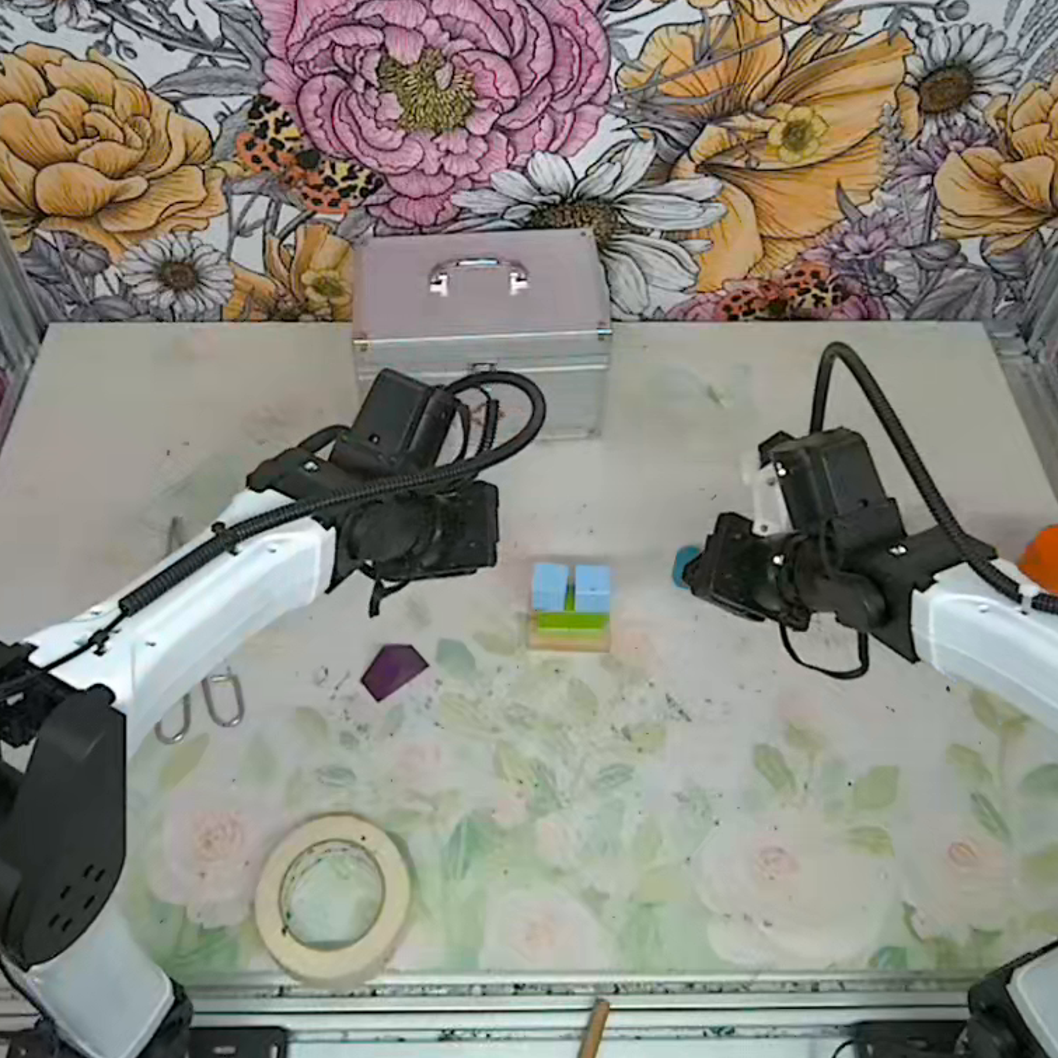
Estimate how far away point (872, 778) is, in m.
0.905
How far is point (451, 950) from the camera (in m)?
0.811
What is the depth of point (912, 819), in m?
0.880
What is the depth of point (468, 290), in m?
1.051
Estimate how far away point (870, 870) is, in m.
0.859
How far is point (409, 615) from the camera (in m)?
0.994
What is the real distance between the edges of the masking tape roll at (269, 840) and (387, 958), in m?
0.126
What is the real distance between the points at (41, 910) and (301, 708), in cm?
48.3
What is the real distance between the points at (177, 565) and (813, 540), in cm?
44.4
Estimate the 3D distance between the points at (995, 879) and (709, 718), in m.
0.253
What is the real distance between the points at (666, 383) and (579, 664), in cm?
36.7
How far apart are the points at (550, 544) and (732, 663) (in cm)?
20.4
